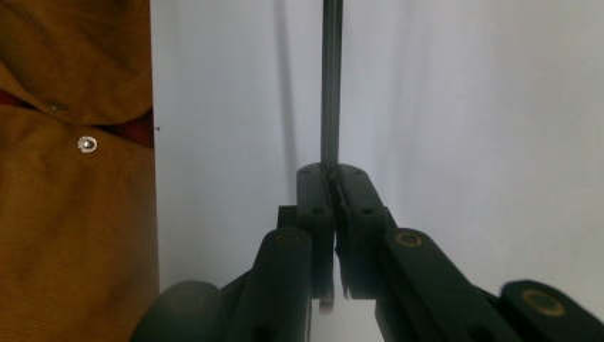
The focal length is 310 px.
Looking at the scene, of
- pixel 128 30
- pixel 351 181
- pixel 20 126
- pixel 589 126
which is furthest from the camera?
pixel 128 30

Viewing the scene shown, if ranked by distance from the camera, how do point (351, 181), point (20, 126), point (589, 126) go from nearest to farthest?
1. point (351, 181)
2. point (589, 126)
3. point (20, 126)

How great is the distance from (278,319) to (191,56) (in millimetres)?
152

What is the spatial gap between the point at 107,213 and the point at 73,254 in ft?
0.10

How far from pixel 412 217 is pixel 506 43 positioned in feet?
0.33

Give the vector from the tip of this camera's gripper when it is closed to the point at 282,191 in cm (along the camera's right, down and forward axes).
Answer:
(-1.9, 0.5, 5.1)

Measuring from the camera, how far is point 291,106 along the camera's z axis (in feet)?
0.53

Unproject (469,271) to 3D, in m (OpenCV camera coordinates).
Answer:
(0.088, 0.053, 0.161)

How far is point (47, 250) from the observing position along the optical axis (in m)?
0.19

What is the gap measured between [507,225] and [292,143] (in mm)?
120

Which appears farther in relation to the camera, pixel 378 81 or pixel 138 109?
pixel 138 109

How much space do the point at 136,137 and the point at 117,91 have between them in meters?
0.03

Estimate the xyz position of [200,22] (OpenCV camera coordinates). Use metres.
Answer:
(-0.053, -0.078, 0.162)

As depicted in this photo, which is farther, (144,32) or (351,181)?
(144,32)

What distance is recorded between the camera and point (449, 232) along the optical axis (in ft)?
0.53

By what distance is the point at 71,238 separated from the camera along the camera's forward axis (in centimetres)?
19.4

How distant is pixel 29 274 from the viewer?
0.18 metres

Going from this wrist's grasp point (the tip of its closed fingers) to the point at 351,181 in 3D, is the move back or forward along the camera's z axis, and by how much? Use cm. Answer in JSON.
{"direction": "back", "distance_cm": 2.7}

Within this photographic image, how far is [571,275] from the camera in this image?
0.16 m

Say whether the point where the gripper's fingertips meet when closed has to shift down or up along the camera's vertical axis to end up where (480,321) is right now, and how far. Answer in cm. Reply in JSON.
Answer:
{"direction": "down", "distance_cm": 1.7}

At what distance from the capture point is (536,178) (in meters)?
0.16

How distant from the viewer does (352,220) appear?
0.241 feet

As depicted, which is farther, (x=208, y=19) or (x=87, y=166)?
(x=87, y=166)

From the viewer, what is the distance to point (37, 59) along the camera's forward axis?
202 mm

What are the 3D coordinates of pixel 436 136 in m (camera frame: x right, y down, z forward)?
(0.070, -0.018, 0.160)

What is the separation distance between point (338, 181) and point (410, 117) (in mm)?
91

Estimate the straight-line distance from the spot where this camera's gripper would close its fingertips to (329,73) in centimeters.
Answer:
4.2
